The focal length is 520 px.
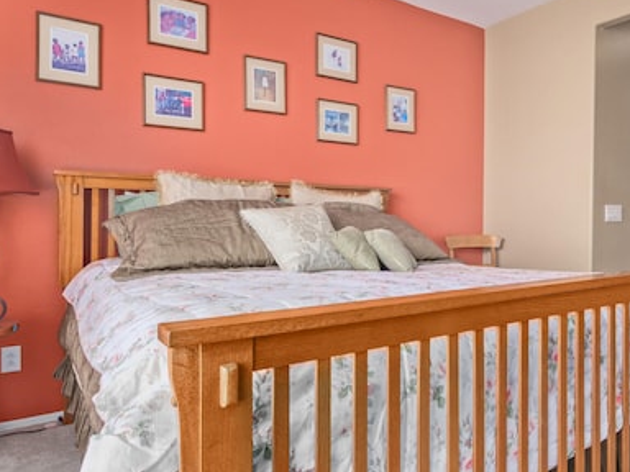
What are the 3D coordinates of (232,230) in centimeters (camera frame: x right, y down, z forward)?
(-36, -3, 233)

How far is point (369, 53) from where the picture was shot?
351 cm

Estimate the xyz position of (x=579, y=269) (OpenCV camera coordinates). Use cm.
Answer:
(184, 23, 346)

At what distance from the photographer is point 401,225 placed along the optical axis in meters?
2.84

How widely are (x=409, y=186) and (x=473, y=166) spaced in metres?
0.71

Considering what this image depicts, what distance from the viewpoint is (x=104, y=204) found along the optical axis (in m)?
2.67

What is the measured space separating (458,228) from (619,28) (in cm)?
181

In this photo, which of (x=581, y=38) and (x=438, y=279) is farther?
(x=581, y=38)

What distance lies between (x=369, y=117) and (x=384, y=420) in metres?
2.80

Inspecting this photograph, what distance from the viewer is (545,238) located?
12.0 feet

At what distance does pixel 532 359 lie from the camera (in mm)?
1220

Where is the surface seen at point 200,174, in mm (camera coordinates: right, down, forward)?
(-624, -344, 2913)

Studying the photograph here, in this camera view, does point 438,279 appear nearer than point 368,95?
Yes

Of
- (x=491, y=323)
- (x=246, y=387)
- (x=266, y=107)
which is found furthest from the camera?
(x=266, y=107)

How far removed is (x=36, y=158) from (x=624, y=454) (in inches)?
104

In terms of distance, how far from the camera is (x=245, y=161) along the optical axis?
3066 millimetres

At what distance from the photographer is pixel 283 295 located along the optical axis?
142cm

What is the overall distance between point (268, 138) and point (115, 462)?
252 cm

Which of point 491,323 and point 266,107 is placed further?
point 266,107

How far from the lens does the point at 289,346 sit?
811mm

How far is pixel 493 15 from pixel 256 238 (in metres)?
2.82

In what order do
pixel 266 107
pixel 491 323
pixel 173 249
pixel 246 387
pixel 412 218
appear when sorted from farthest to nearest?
pixel 412 218, pixel 266 107, pixel 173 249, pixel 491 323, pixel 246 387

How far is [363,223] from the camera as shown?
2.71 m
